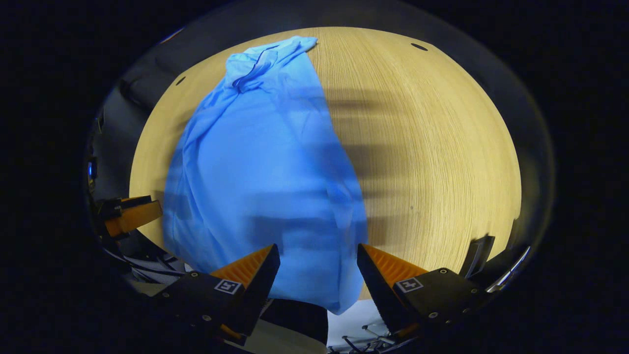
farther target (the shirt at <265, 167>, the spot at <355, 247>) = the shirt at <265, 167>
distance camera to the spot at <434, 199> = 13.8 cm
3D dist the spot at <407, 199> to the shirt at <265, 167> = 15.9 cm
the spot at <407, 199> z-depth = 14.4 cm
